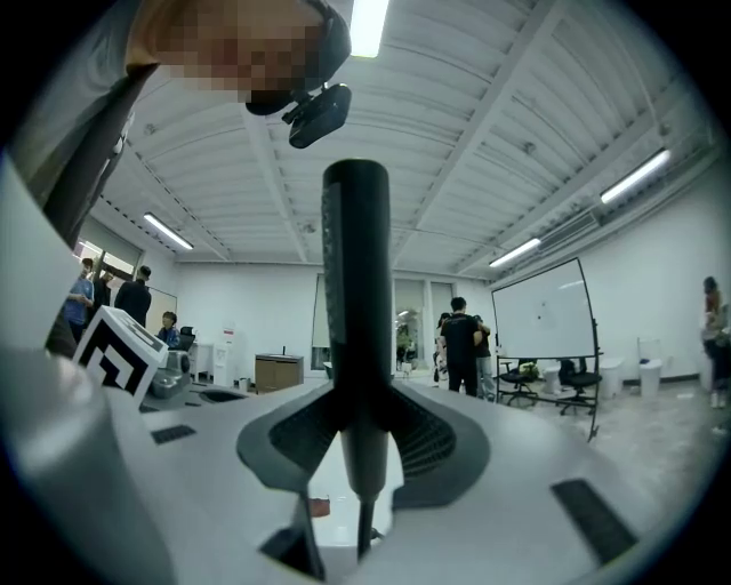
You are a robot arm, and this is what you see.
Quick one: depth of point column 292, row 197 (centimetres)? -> Point column 292, row 197 sits about 198 cm away.
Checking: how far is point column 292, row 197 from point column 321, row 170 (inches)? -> My estimate is 23 in.
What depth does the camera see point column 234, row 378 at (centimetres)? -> 265 cm, roughly.
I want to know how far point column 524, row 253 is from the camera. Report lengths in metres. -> 2.89 m, roughly.
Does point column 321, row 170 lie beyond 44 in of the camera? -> yes
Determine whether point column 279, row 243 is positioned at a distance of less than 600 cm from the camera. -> yes
